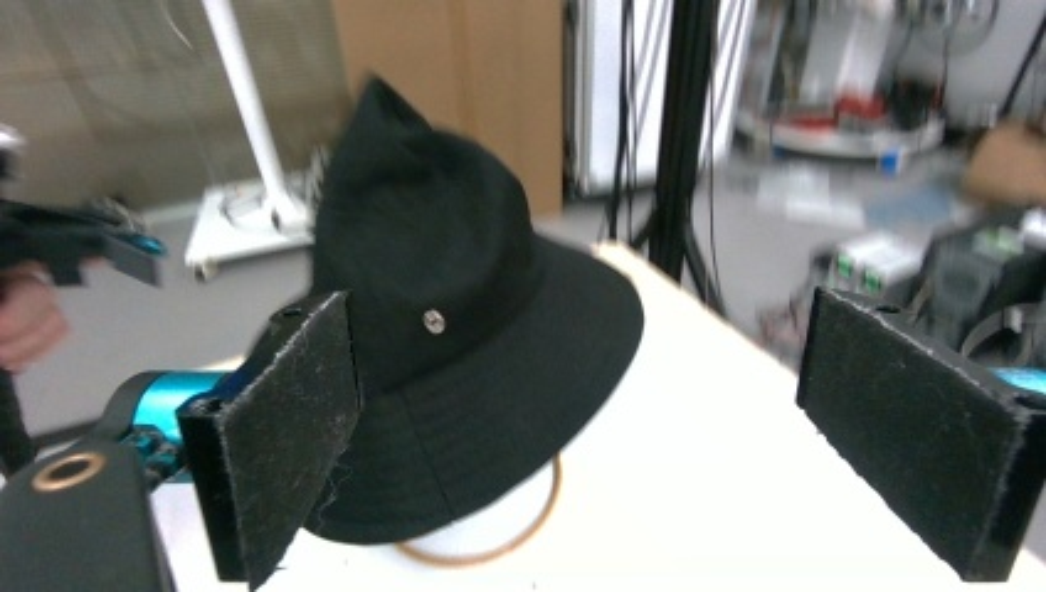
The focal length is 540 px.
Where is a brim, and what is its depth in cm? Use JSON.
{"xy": [460, 435], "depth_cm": 24.2}
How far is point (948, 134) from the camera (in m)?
2.644
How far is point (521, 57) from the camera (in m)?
1.873
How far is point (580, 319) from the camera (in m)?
0.298
